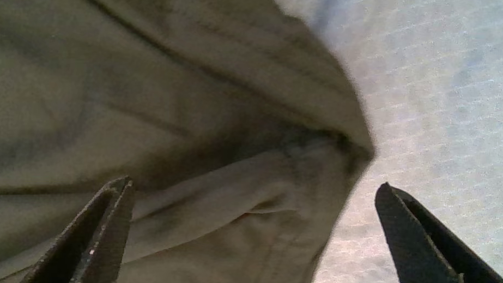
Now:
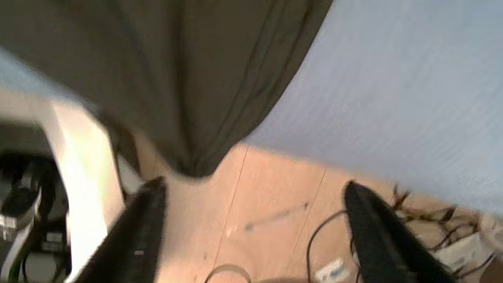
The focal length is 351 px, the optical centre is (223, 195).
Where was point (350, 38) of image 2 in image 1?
out of view
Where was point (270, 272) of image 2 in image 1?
out of view
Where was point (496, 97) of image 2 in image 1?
out of view
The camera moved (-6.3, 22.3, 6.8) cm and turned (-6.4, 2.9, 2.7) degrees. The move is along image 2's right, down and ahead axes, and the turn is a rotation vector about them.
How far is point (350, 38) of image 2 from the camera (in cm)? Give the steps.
Match in image 1: out of view, so can't triangulate
Estimated depth ~ 17.7 cm
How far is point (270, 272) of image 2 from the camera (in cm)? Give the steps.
Match in image 1: out of view, so can't triangulate
Estimated depth ~ 84.5 cm
